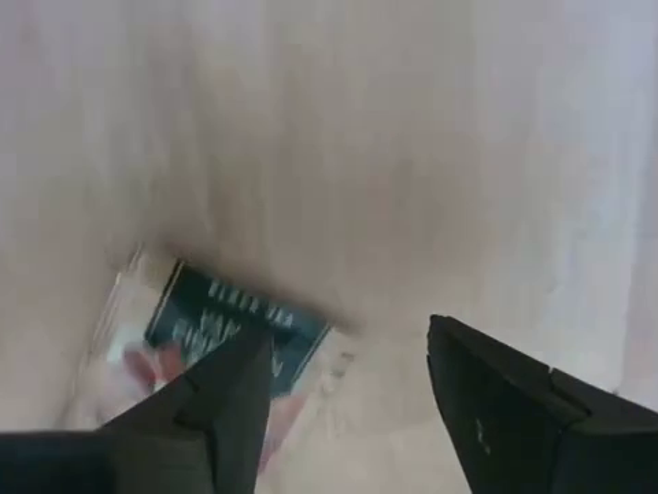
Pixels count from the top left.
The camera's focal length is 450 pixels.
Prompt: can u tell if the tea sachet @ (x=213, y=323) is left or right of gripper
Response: left

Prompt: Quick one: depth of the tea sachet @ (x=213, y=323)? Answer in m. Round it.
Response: 0.11

